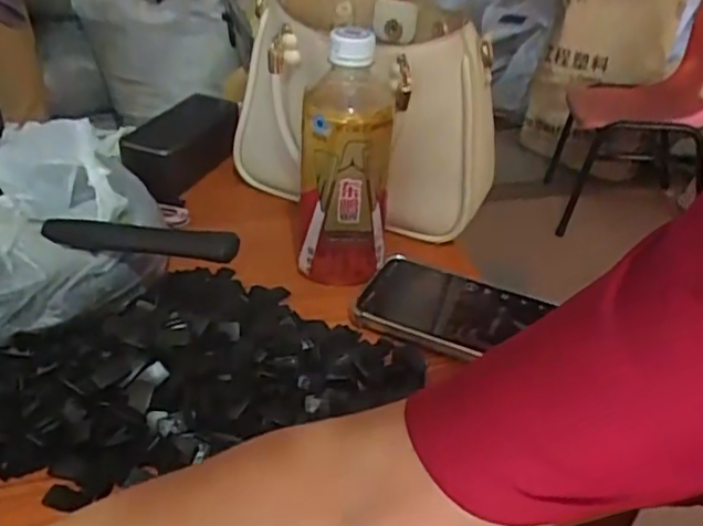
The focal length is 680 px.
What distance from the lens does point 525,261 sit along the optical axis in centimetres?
161.8

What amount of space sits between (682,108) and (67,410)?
156.2 centimetres

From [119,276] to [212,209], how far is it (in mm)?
161

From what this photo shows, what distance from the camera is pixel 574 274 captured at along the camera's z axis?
1.70 metres

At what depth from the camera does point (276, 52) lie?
0.54 m

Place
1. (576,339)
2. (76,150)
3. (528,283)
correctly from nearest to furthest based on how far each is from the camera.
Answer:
1. (576,339)
2. (76,150)
3. (528,283)

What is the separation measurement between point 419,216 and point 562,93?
1465 millimetres

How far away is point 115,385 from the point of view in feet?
1.28

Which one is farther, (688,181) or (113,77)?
(688,181)

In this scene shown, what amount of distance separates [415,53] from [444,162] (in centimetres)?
9.2

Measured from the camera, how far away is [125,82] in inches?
62.08

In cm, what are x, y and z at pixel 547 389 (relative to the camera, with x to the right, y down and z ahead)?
(6.2, 4.0, 21.5)

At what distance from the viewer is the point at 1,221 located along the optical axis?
39.3 cm

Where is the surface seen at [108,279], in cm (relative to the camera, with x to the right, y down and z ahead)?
(-15.7, 1.0, 43.7)

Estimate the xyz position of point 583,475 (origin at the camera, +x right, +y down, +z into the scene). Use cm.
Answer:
(7.3, 6.7, 21.4)

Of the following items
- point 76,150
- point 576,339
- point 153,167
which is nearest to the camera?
point 576,339

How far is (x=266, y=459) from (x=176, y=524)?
36 mm

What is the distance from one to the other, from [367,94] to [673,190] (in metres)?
1.55

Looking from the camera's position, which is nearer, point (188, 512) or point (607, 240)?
point (188, 512)

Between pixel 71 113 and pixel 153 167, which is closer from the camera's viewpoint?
pixel 153 167

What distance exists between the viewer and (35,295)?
403mm

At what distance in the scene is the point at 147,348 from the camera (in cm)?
40.0

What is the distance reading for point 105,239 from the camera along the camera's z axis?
445 millimetres
